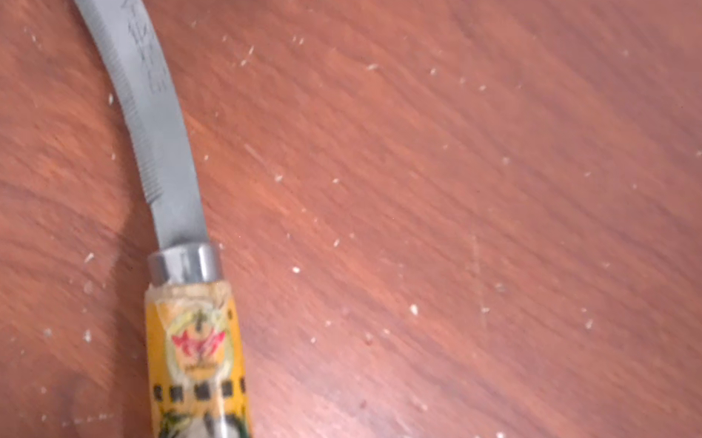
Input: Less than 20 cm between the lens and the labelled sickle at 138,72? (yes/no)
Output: yes
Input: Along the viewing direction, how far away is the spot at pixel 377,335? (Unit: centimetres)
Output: approximately 14.5 cm
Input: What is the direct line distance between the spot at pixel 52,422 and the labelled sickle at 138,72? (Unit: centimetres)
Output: approximately 8.0 cm
